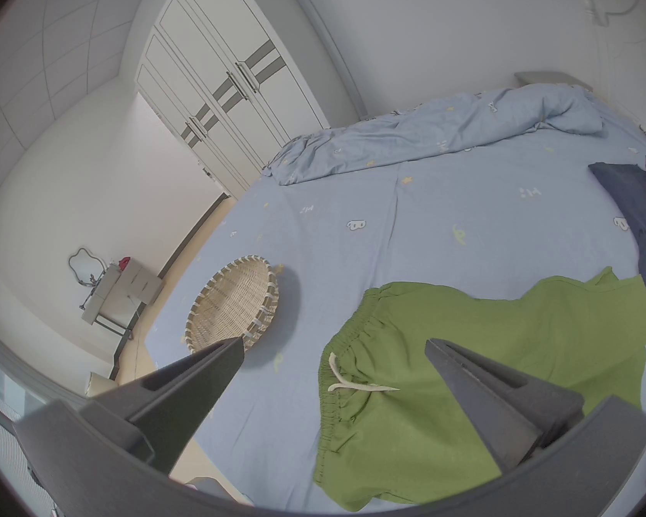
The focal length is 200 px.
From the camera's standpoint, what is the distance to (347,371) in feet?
0.843

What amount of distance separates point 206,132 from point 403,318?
2.052m

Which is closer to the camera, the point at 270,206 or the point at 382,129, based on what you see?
the point at 382,129

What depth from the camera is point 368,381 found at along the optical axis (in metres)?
0.244

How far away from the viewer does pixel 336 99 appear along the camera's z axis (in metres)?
1.095

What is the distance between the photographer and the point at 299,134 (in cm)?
121.0

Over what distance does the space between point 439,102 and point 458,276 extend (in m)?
0.678

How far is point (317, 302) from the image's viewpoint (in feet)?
1.351

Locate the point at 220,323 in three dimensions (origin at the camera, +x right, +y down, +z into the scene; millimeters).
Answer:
(-287, 182, 515)

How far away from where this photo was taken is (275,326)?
431mm

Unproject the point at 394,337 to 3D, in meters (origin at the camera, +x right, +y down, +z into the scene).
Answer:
(0.100, 0.112, 0.266)

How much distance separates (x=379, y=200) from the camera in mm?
498

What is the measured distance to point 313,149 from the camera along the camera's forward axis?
0.853 m

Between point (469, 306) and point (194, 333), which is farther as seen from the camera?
point (194, 333)

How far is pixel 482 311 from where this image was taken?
207 millimetres

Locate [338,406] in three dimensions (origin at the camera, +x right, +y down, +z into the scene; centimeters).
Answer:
(2.1, 21.7, 25.6)

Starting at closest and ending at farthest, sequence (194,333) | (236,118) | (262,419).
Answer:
(262,419) → (194,333) → (236,118)

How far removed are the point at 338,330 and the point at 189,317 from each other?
1.345 ft

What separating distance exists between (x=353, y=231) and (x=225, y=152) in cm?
174.1

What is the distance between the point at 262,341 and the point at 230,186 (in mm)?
2084

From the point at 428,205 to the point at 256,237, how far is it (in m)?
0.588

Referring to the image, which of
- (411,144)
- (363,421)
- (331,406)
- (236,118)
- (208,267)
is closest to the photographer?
(363,421)

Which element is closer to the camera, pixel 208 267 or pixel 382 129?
pixel 382 129
